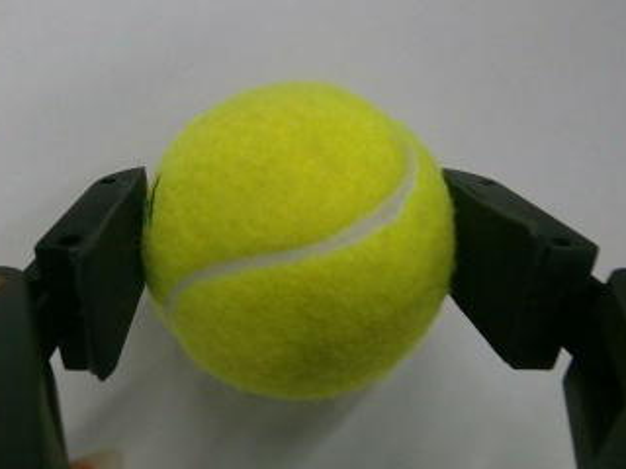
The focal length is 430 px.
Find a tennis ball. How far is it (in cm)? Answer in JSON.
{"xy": [300, 229], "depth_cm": 5.9}
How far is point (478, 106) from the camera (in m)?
0.161
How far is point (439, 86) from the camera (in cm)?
16.2
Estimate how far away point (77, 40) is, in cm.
15.2
